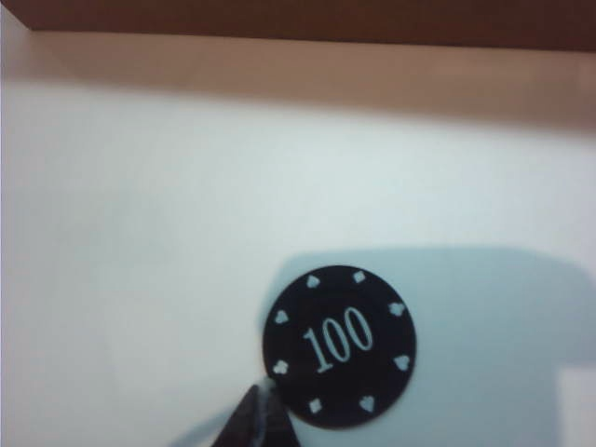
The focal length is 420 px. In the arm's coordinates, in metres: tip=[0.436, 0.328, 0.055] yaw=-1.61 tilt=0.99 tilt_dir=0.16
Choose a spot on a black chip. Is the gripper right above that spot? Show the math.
Black chip: pixel (340, 335)
Going straight down, the gripper lands at: (275, 388)
Error right in the image ≈ 0.017 m
Error up in the image ≈ 0.012 m
Image right, in the arm's axes = (cos(yaw), sin(yaw)) = (cos(-1.61), sin(-1.61)) = (-0.039, -0.999)
Image up, in the arm's axes = (-sin(yaw), cos(yaw)) = (0.999, -0.039)
Move = error right × image right + error up × image up = 0.017 × (-0.039, -0.999) + 0.012 × (0.999, -0.039) = (0.011, -0.017) m
Target = tip + move = (0.436, 0.328) + (0.011, -0.017) = (0.447, 0.311) m
Length of the move = √(0.011² + (-0.017)²) = 0.02025 m
Lined up (within 0.02 m)? 0.02025 ≥ 0.02, so no
